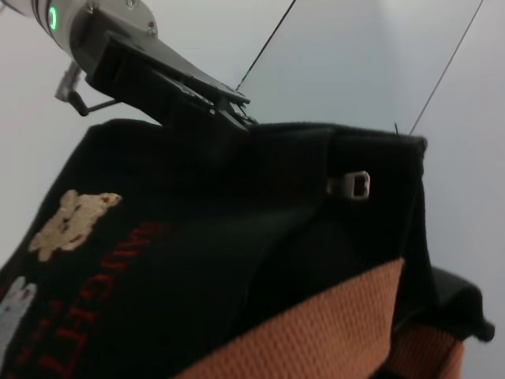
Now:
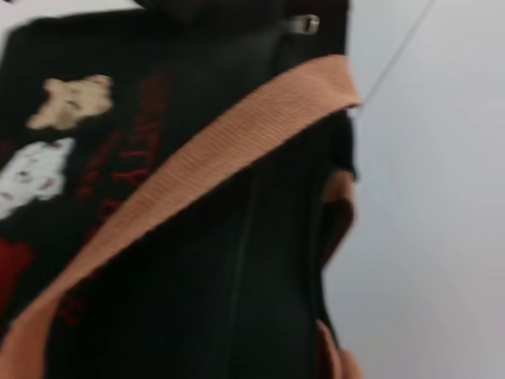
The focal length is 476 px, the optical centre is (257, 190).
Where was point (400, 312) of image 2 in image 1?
out of view
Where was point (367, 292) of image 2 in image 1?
out of view
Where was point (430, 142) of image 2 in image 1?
[455, 224]
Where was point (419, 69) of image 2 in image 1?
[435, 152]
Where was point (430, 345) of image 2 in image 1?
out of view
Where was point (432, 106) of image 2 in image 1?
[453, 188]
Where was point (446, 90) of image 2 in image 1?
[464, 171]
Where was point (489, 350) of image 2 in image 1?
out of view
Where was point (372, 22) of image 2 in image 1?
[384, 109]
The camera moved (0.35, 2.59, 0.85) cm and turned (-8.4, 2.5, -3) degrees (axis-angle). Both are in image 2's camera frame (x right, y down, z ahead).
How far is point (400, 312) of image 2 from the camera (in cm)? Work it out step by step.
Same point in image 1: out of view, so can't triangulate
Depth ≈ 55.5 cm
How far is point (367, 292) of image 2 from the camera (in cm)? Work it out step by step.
Same point in image 1: out of view, so can't triangulate
Depth ≈ 57.6 cm
